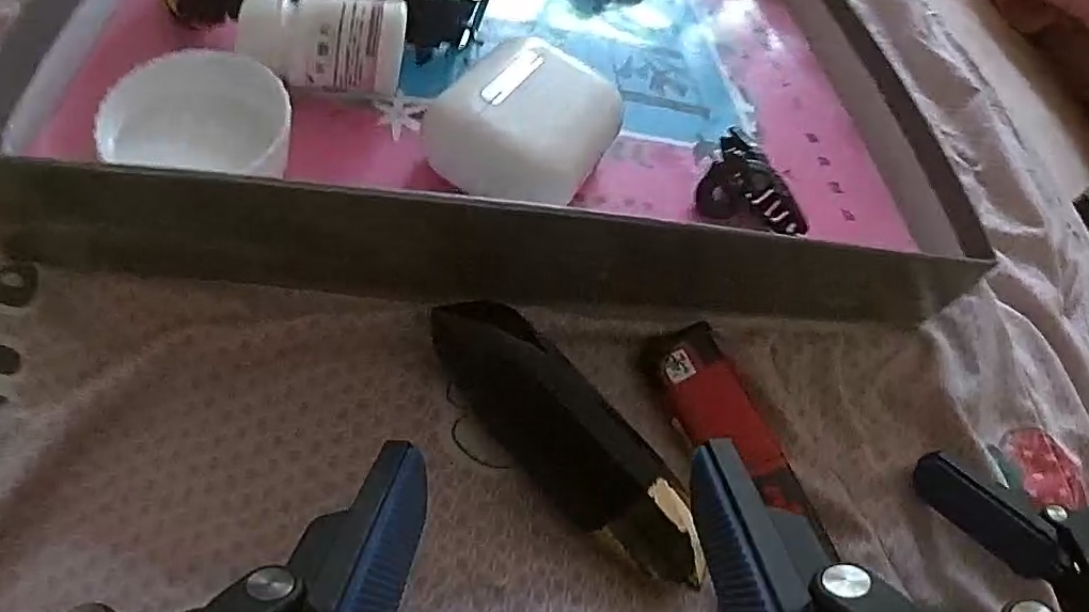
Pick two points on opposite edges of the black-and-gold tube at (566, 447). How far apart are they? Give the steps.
Actual size ≈ 2.5 cm
Edges: (532, 482), (609, 405)
Size in the image = √((609 - 532)² + (482 - 405)²) = 109 px
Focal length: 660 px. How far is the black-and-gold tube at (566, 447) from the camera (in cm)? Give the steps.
Depth = focal length · actual size / size in the image = 660 · 2.5 / 109 = 15.1 cm
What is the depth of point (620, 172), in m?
0.194
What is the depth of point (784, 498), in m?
0.159
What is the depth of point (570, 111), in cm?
17.0
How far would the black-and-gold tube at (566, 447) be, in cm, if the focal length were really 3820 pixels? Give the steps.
Depth = focal length · actual size / size in the image = 3820 · 2.5 / 109 = 87.6 cm
